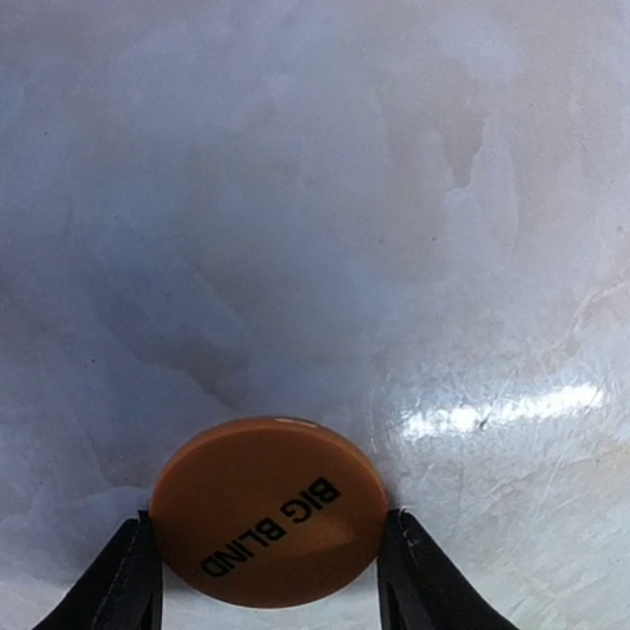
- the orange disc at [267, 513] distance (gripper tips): 0.010 meters.
